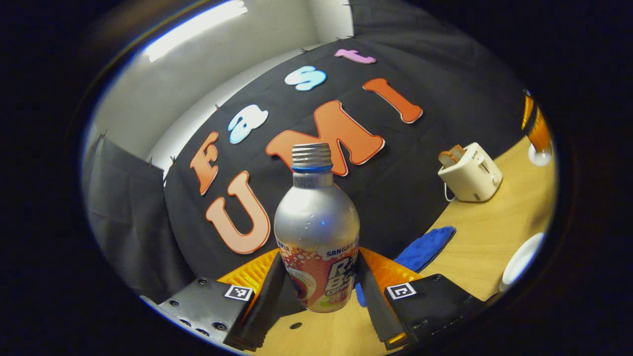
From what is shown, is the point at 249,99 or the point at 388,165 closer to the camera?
the point at 388,165

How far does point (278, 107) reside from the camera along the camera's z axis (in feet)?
2.200

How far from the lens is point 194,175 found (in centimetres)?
68.7

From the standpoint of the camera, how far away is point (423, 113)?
454 mm

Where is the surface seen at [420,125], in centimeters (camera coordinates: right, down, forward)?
(38.5, -23.2, 46.2)

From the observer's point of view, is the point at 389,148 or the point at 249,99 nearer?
the point at 389,148

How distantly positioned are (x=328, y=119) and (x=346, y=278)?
57.6 centimetres

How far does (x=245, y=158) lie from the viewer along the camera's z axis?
599 millimetres

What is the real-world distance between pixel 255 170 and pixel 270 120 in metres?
0.281

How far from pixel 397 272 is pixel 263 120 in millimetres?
758

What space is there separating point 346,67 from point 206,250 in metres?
1.201

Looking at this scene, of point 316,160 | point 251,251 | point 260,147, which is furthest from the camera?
point 260,147

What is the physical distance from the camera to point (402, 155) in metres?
0.477

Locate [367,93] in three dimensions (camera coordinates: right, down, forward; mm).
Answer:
(219, -427, 561)

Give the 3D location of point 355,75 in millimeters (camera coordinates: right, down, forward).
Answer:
(194, -584, 600)

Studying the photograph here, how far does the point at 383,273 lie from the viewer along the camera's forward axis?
81mm

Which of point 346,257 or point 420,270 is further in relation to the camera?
point 420,270

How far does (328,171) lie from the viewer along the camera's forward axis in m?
0.097

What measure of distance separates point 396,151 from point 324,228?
50.2 centimetres

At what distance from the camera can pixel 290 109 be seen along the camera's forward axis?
641mm

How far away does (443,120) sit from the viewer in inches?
16.59

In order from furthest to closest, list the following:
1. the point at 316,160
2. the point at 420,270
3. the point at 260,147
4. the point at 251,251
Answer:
the point at 260,147, the point at 251,251, the point at 420,270, the point at 316,160

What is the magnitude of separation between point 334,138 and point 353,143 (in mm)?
68
